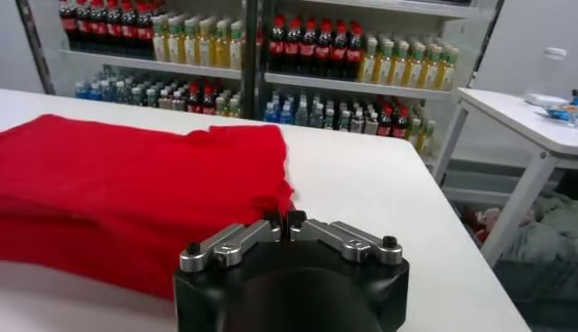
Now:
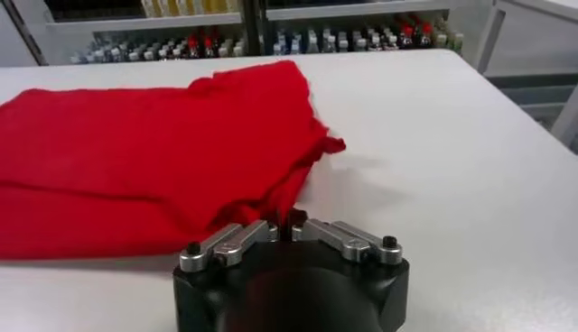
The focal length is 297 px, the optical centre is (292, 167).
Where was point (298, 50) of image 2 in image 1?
[288, 111]
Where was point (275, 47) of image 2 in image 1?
[269, 105]
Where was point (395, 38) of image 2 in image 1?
[376, 115]
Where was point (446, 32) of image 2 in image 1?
[421, 117]
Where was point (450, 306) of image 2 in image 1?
out of view
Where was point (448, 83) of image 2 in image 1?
[401, 170]
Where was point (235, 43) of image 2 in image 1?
[232, 95]
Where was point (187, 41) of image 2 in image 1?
[189, 85]
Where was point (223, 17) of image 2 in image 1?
[225, 72]
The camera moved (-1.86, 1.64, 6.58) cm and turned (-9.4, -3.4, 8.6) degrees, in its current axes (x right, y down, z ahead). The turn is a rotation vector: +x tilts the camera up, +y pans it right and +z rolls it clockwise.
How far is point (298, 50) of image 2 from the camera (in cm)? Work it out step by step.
Same point in image 1: (288, 111)
Lens distortion: small
With the camera's turn undone = (288, 111) rotated by (9.4, 3.4, -8.6) degrees = (293, 59)
Disparity in y = 59 - 50 = 9 px, too small to triangulate
Estimated depth ≈ 133.7 cm
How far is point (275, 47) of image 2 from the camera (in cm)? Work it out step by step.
Same point in image 1: (269, 105)
Lens distortion: small
With the camera's turn undone = (269, 105) rotated by (9.4, 3.4, -8.6) degrees = (273, 55)
Disparity in y = 55 - 47 = 8 px, too small to triangulate
Estimated depth ≈ 136.0 cm
